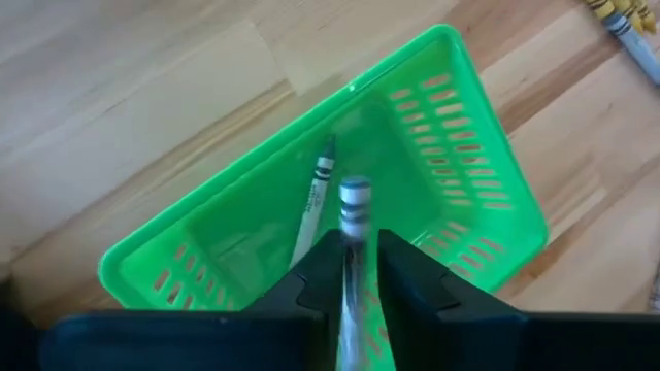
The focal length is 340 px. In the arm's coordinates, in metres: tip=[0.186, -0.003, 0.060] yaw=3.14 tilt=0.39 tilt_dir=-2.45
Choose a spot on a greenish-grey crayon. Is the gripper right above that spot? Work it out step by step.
Greenish-grey crayon: at (354, 211)
Going straight down, the gripper lands at: (313, 212)
Gap right in the picture ≈ -0.006 m, after correcting for the viewing angle (in raw pixels, the point is right of the landing spot)
Gap up in the picture ≈ 0.013 m
Picture right, in the arm's axes = (cos(yaw), sin(yaw)) = (cos(3.14), sin(3.14)) = (-1.000, 0.002)
Picture up, in the arm's axes = (-sin(yaw), cos(yaw)) = (-0.002, -1.000)
Move = gap right · picture right + gap up · picture up = -0.006 · (-1.000, 0.002) + 0.013 · (-0.002, -1.000) = (0.006, -0.013) m
Goal = tip + move = (0.186, -0.003) + (0.006, -0.013) = (0.192, -0.016) m
Distance to move = √(0.006² + (-0.013)²) = 0.014 m
Lined up (within 0.02 m)? 0.014 < 0.02, so yes
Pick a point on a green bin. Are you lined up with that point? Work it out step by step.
Green bin: at (469, 174)
Going straight down, the gripper lands at: (313, 212)
Gap right in the picture ≈ 0.073 m
Gap up in the picture ≈ 0.019 m
Picture right, in the arm's axes = (cos(yaw), sin(yaw)) = (cos(3.14), sin(3.14)) = (-1.000, 0.002)
Picture up, in the arm's axes = (-sin(yaw), cos(yaw)) = (-0.002, -1.000)
Move = gap right · picture right + gap up · picture up = 0.073 · (-1.000, 0.002) + 0.019 · (-0.002, -1.000) = (-0.073, -0.019) m
Goal = tip + move = (0.186, -0.003) + (-0.073, -0.019) = (0.113, -0.022) m
Distance to move = √((-0.073)² + (-0.019)²) = 0.075 m
Lined up (within 0.02 m)? 0.075 ≥ 0.02, so no
